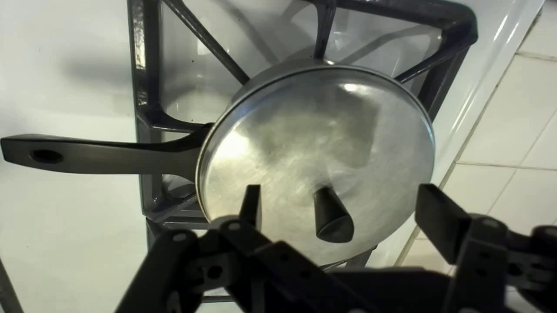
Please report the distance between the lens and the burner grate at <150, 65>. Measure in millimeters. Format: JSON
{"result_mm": 244}
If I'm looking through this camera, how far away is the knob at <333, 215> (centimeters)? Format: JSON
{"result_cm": 18.3}
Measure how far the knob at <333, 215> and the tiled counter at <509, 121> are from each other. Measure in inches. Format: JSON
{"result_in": 10.1}
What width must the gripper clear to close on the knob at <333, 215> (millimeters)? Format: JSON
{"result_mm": 21}
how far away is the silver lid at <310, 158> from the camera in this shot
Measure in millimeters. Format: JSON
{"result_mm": 193}
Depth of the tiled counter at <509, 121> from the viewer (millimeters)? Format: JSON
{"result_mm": 324}
